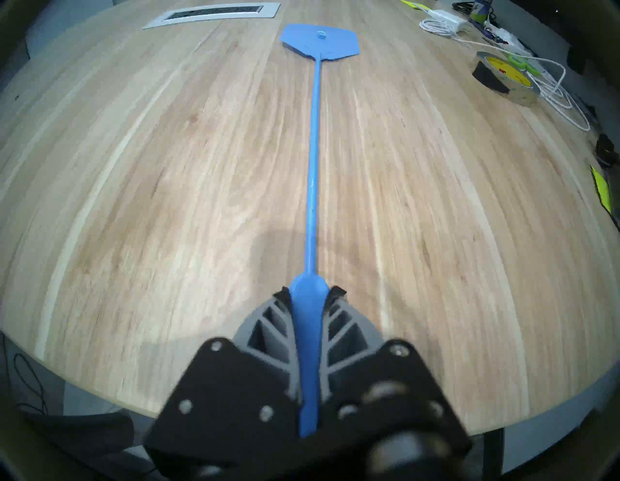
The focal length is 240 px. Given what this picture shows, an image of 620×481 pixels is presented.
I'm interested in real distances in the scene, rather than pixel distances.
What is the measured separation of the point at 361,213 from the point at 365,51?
10.36 inches

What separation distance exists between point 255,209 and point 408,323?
0.11 meters

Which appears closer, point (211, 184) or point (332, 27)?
point (211, 184)

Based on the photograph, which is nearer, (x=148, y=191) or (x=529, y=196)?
(x=148, y=191)

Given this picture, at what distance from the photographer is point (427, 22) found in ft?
1.28

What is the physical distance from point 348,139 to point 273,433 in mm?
191

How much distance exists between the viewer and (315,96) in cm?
21.4

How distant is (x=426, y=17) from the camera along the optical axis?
0.44 m

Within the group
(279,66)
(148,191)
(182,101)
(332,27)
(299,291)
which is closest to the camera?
(299,291)

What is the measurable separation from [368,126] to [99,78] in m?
0.35

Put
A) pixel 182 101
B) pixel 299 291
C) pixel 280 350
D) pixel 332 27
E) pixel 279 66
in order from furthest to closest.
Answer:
pixel 332 27, pixel 279 66, pixel 182 101, pixel 299 291, pixel 280 350

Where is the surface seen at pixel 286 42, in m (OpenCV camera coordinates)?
(-0.026, -0.244, 0.272)

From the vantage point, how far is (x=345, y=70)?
24.7 cm

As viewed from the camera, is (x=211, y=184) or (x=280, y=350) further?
(x=211, y=184)

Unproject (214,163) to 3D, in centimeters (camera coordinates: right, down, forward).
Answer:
(-6.7, -5.2, 16.8)

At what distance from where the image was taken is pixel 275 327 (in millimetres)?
93

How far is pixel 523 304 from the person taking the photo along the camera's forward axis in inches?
5.01

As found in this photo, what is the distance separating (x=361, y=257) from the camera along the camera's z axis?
138mm

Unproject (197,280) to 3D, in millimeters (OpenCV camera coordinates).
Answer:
(-60, 25, 125)

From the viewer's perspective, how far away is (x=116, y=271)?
0.12 meters

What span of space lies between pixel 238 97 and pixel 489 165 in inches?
9.29

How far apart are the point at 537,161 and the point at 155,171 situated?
1.163ft

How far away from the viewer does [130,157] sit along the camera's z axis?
0.17m
